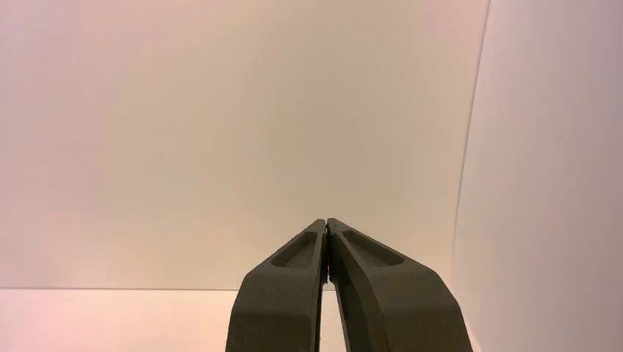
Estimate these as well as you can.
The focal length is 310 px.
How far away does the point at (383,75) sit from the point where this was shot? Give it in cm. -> 44.0 cm
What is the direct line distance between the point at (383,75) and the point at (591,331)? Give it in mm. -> 374 mm
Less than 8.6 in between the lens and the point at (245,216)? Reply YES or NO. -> NO
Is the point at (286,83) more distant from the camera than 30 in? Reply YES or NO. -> NO
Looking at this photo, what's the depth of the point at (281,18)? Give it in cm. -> 42.0 cm
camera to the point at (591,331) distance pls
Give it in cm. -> 31.7 cm
